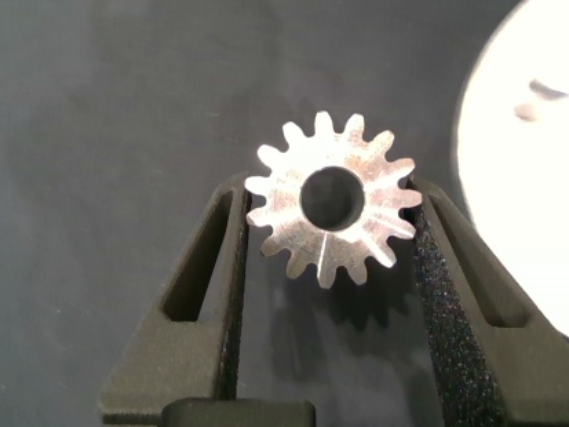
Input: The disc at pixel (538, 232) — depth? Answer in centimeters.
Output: 14.5 cm
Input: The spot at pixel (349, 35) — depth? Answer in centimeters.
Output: 15.4 cm
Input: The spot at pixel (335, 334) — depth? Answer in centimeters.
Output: 15.2 cm
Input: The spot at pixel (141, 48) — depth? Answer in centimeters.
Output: 15.6 cm
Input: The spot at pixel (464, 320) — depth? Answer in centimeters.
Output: 7.9 cm
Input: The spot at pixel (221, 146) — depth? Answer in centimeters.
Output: 15.4 cm
